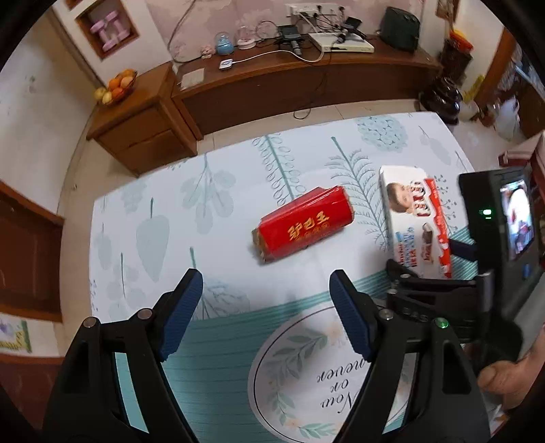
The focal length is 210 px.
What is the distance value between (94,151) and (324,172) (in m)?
2.466

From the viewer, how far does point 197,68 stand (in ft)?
3.490

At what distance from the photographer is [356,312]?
8.0cm

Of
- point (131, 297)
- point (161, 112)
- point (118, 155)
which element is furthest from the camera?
point (118, 155)

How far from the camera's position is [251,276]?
0.222 m

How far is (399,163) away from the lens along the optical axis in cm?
25.3

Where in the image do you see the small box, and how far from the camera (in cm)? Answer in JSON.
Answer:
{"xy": [303, 223], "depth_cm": 19.2}

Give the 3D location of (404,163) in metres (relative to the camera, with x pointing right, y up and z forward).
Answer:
(0.198, 0.074, 0.251)

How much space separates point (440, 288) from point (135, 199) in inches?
15.62

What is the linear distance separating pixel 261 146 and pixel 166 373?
1.098ft

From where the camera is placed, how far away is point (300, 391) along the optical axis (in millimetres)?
165

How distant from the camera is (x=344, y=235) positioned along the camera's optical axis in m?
0.226

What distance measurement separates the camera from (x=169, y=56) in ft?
3.180

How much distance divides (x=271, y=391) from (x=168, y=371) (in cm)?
12.9

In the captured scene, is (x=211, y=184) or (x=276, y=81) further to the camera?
(x=276, y=81)

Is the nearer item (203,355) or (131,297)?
(203,355)

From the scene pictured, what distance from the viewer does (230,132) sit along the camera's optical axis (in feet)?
4.229

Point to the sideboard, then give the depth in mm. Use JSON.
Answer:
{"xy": [273, 85], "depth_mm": 1050}

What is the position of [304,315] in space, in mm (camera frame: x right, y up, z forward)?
(38, -105, 200)
